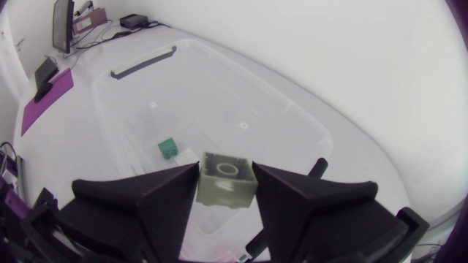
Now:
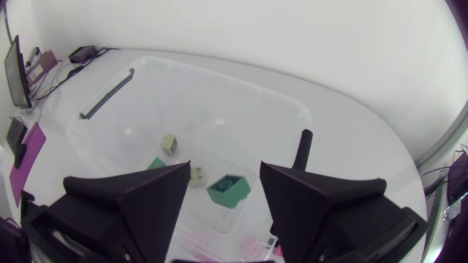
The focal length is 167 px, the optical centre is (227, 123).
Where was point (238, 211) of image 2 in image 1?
[230, 215]
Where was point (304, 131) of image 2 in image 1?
[320, 159]
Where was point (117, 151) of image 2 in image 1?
[135, 119]
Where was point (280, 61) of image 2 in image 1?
[320, 86]
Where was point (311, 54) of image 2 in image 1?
[352, 88]
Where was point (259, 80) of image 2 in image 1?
[294, 98]
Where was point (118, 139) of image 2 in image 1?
[141, 109]
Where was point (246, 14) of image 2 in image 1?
[299, 29]
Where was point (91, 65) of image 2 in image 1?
[138, 33]
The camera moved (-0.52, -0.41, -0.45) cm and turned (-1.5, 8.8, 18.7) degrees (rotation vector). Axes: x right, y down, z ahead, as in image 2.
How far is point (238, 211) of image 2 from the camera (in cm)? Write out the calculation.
Match in image 1: (230, 215)
Lens distortion: too large to triangulate
Depth ≈ 26.4 cm
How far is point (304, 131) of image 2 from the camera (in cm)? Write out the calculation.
Match in image 1: (320, 159)
Lens distortion: too large to triangulate
Depth ≈ 15.1 cm
